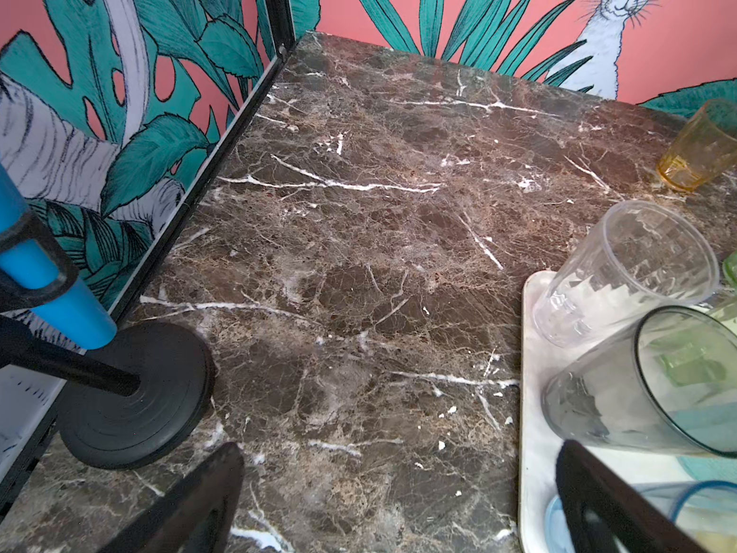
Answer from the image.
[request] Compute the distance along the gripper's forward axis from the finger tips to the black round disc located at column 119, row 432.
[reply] 4.4 inches or so.
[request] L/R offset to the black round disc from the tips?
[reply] 8.7 inches to the left, approximately.
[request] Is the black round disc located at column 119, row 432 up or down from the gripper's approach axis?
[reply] Go down.
